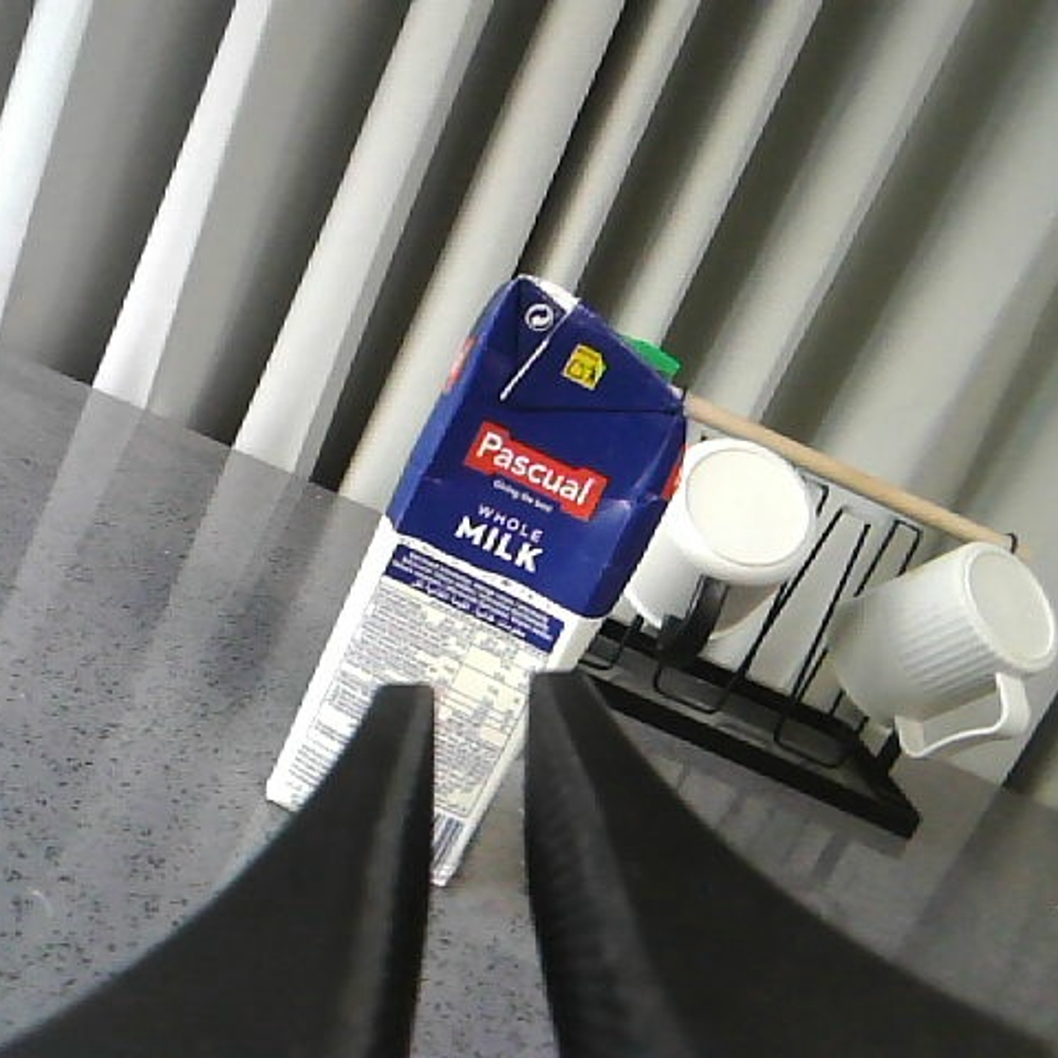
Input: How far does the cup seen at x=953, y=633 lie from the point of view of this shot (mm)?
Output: 592 mm
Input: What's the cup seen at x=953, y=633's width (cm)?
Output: 12.0 cm
